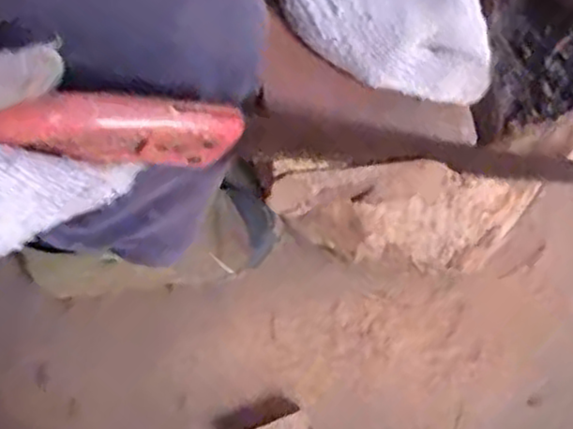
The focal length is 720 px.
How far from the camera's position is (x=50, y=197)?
0.300 metres

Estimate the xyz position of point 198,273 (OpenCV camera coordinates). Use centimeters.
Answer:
(-9.0, 6.1, 75.6)

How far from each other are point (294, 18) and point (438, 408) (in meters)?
0.479

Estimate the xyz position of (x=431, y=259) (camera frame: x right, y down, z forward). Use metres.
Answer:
(0.151, 0.047, 0.735)

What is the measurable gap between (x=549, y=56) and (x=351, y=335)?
366 mm

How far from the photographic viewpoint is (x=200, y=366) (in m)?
0.759

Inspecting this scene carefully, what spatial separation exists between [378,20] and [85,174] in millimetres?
175

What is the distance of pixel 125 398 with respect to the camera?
2.472 feet

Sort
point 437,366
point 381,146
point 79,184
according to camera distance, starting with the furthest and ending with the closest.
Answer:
point 437,366 > point 381,146 > point 79,184

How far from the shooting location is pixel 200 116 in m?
0.316

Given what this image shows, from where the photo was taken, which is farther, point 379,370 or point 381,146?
point 379,370

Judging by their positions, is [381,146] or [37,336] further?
[37,336]

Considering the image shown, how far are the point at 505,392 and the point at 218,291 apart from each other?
1.061 feet

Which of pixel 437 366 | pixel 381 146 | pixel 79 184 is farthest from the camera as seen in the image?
pixel 437 366

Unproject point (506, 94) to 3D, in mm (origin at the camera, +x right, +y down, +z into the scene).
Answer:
(168, -91, 530)

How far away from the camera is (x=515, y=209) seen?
2.078 ft

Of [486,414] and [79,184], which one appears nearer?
[79,184]

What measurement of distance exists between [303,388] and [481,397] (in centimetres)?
18.8

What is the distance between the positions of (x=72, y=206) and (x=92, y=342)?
483 mm

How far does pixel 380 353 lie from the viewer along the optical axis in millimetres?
743

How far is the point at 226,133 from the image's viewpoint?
1.076ft

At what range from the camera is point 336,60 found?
400 millimetres

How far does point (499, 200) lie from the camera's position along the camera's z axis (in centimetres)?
60.7
